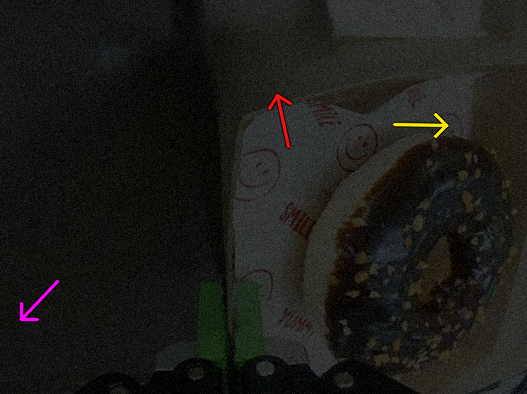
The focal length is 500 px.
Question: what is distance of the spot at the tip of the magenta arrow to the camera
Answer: 32.7 cm

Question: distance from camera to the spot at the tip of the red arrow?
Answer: 31.7 cm

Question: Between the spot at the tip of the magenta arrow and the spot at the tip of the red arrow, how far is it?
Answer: 23.9 cm

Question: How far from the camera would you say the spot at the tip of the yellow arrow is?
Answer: 17.2 cm

